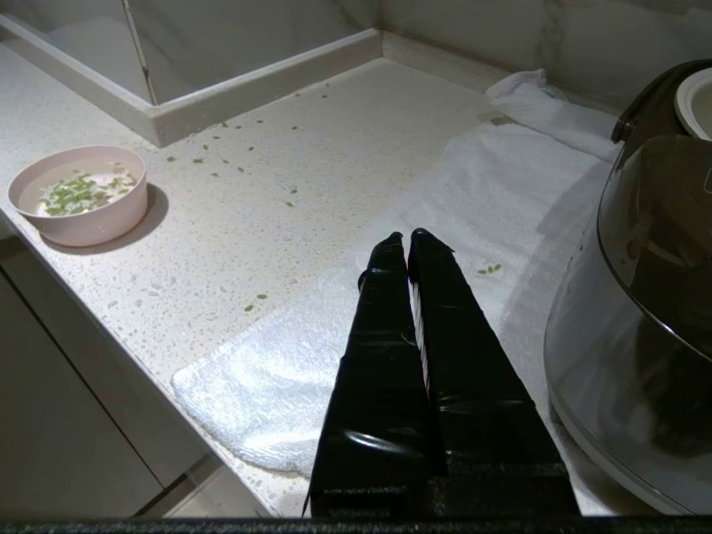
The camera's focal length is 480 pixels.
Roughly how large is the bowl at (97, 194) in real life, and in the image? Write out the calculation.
Actual size ≈ 12.0 cm
Endpoints: (11, 204), (146, 189)
Size in pixels = √((146 − 11)² + (204 − 189)²) = 136 px
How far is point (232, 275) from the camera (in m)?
0.434
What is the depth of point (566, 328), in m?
0.275
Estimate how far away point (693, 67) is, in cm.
36.9
